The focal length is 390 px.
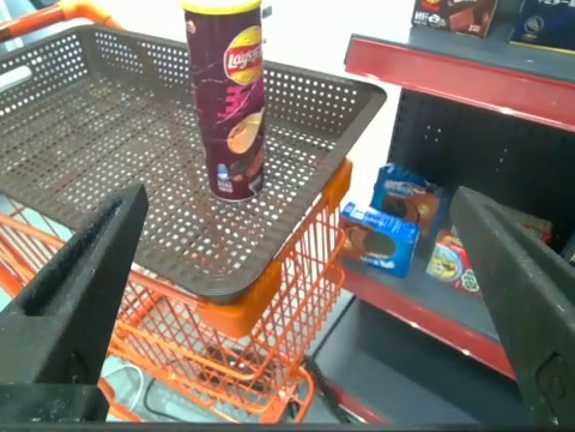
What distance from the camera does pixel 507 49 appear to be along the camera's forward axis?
0.427m

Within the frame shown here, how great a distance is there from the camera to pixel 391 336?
1073 millimetres

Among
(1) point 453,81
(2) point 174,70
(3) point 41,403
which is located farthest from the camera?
(2) point 174,70

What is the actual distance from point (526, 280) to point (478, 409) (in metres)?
1.050

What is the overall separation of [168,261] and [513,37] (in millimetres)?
438

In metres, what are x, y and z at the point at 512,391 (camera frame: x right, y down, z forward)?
(0.550, 0.430, 0.968)

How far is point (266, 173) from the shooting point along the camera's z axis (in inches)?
18.77

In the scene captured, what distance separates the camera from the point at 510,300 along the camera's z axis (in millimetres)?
99

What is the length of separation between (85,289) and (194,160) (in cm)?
42.9

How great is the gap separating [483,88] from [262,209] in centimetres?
26.3

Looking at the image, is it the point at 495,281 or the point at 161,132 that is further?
the point at 161,132

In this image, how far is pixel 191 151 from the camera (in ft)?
1.662

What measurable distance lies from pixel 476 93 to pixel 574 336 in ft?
1.316

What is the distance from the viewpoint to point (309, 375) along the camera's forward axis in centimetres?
93.0

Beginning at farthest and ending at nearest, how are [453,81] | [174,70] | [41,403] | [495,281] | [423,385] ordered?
[423,385] > [174,70] > [453,81] > [495,281] > [41,403]

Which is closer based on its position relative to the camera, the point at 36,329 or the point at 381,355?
the point at 36,329

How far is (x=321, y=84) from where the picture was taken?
495mm

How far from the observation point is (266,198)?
1.468ft

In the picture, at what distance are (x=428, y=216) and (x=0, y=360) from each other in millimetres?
794

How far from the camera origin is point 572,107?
38.5cm

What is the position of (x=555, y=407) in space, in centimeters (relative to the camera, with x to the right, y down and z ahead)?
(5.7, 4.1, 8.4)

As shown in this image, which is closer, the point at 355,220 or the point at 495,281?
the point at 495,281

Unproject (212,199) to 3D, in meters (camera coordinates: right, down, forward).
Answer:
(-0.086, -0.019, 0.449)
